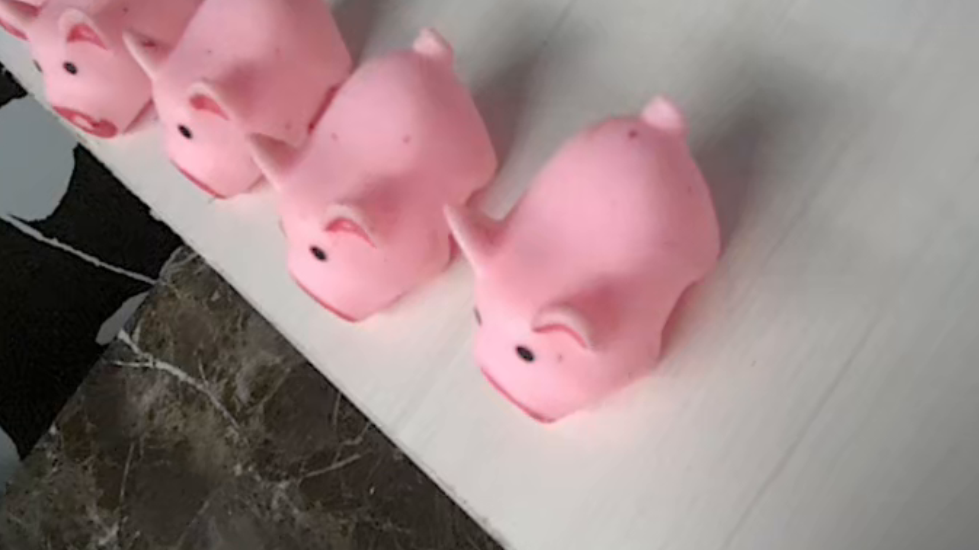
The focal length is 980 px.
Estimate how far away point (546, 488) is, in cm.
16.1
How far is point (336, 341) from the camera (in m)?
0.191
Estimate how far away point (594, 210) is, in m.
0.145
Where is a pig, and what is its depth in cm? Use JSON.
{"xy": [600, 250], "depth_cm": 14.4}
